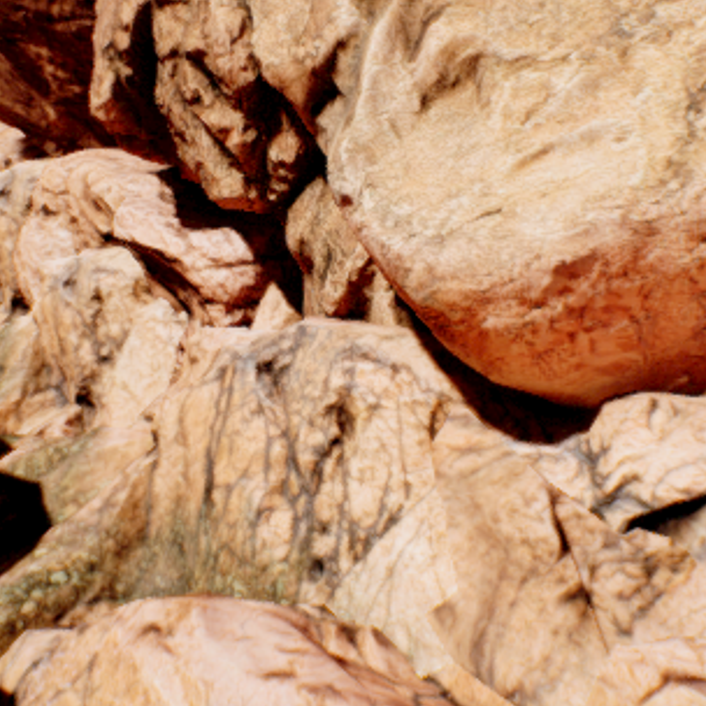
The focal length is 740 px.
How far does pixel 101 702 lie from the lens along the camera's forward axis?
1289cm

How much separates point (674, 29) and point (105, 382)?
878 inches

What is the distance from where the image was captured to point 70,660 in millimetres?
13788

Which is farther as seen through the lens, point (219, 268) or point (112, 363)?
point (112, 363)

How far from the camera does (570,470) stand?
602 inches

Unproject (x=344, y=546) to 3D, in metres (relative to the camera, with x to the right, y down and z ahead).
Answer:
(-0.23, 3.68, 15.57)

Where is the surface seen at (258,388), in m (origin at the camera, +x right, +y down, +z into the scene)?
(-2.16, 0.71, 16.90)

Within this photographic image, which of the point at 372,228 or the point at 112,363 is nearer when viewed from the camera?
the point at 372,228

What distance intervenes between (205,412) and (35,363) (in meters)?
15.7

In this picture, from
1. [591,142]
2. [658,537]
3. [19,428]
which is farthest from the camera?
[19,428]

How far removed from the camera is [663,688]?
1191cm

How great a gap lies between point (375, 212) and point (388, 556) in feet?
21.6

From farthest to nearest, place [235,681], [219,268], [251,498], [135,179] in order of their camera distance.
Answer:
1. [135,179]
2. [219,268]
3. [251,498]
4. [235,681]

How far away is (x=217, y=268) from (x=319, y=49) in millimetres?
10120

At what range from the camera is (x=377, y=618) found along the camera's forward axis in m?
14.7

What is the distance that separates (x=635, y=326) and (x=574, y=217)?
2.77m

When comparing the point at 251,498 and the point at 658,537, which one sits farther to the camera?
the point at 251,498

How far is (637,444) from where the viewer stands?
573 inches

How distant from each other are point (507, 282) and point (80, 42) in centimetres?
2513

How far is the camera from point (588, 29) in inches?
560

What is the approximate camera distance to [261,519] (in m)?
15.6

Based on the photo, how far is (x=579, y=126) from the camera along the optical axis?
1344cm

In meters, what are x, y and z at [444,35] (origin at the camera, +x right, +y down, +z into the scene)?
(1.79, -6.22, 13.87)
